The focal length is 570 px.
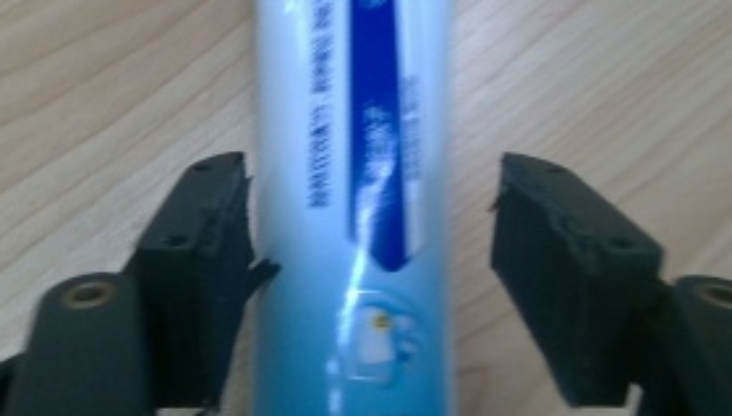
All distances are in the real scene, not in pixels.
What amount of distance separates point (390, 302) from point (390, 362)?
11 mm

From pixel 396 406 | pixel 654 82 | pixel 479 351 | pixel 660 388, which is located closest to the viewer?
pixel 660 388

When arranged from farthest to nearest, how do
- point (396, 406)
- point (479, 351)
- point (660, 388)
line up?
point (479, 351)
point (396, 406)
point (660, 388)

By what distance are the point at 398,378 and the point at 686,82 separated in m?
0.117

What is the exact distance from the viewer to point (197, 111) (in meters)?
0.140

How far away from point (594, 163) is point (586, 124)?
1.1cm

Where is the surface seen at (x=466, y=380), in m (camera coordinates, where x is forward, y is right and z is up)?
(0.130, 0.023, -0.039)

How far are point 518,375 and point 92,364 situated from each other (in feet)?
0.324

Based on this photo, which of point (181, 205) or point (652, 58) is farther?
point (652, 58)

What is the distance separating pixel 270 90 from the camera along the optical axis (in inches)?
4.70

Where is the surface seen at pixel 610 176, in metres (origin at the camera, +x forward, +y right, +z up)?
(0.147, 0.062, 0.008)

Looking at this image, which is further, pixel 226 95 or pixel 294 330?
pixel 226 95

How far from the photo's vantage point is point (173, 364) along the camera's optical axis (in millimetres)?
79

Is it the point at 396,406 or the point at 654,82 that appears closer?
the point at 396,406

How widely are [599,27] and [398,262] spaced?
0.324 ft

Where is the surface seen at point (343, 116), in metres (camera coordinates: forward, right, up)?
(0.112, -0.005, 0.018)

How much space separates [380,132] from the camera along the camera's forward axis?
111 millimetres

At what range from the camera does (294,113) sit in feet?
0.375

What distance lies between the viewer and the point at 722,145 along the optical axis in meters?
0.153

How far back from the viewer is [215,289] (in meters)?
0.078

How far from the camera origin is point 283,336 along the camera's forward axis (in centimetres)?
10.4

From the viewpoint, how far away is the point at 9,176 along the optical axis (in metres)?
0.131

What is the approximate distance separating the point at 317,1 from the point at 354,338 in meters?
0.069
